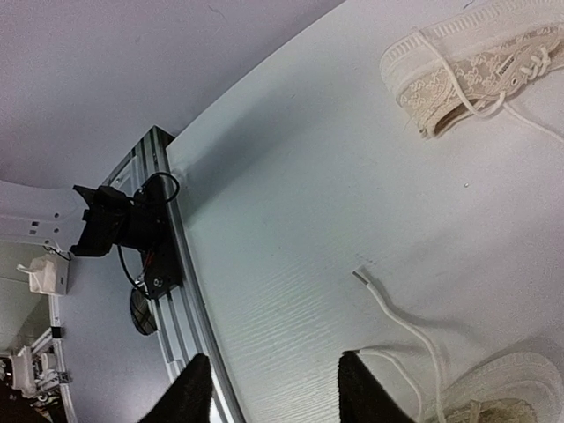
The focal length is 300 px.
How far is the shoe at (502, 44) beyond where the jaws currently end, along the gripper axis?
16 cm.

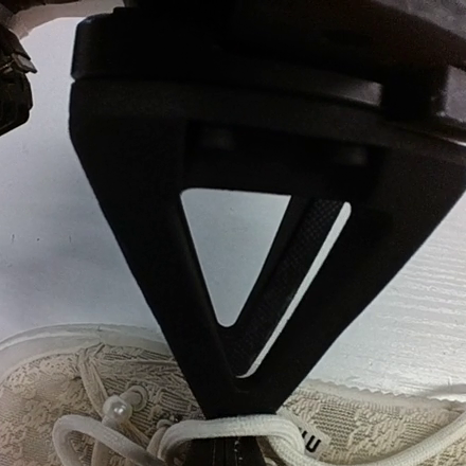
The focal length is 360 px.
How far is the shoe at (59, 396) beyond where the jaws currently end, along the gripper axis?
2 cm.

